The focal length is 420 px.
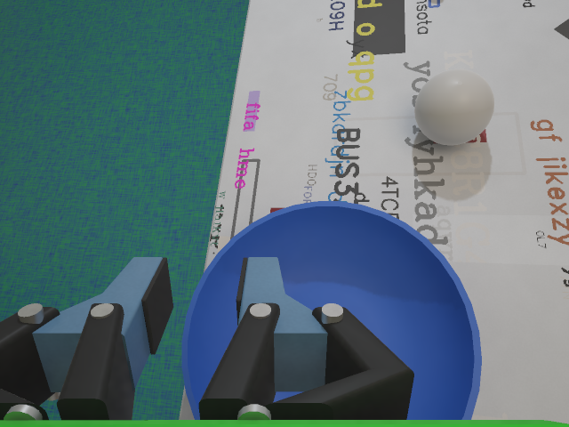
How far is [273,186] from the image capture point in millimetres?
269

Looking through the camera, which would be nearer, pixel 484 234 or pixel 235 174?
pixel 484 234

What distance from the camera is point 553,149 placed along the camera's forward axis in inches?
9.55

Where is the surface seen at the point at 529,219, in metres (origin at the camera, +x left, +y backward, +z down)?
(-0.135, -0.230, 0.003)

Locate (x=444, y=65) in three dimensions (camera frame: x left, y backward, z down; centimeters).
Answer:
(-10.7, -28.0, -9.9)

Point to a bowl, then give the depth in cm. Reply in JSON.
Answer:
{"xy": [358, 279], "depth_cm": 23.1}

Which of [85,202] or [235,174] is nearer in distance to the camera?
[235,174]

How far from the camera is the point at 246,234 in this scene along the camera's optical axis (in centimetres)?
22.2

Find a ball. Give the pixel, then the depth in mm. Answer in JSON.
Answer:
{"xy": [454, 107], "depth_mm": 222}

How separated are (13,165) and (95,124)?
12.55 inches

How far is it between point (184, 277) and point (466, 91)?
1.042 meters

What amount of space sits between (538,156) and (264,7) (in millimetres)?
229

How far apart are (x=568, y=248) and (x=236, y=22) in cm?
150.7

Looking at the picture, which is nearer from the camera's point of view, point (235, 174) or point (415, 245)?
point (415, 245)

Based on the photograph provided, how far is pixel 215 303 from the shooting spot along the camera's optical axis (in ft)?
0.729

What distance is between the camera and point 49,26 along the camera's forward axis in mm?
1714

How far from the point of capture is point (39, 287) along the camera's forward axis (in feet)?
4.073

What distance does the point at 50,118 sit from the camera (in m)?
1.506

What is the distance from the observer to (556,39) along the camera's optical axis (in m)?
0.270
